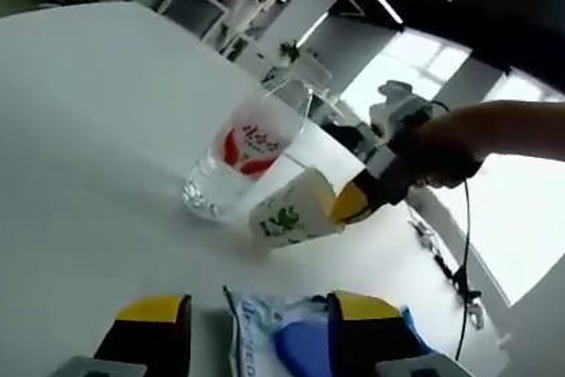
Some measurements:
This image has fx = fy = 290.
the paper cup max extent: 92 millimeters
